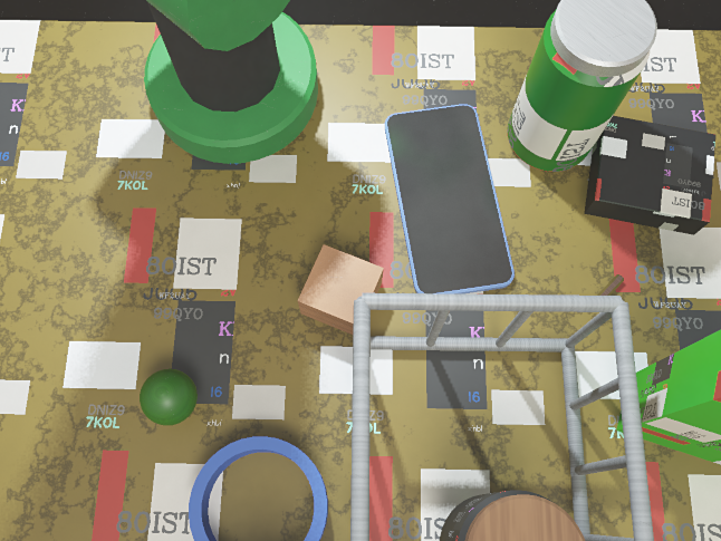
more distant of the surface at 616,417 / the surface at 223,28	the surface at 616,417
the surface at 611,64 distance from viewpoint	45.1 centimeters
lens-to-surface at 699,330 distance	54.8 centimeters
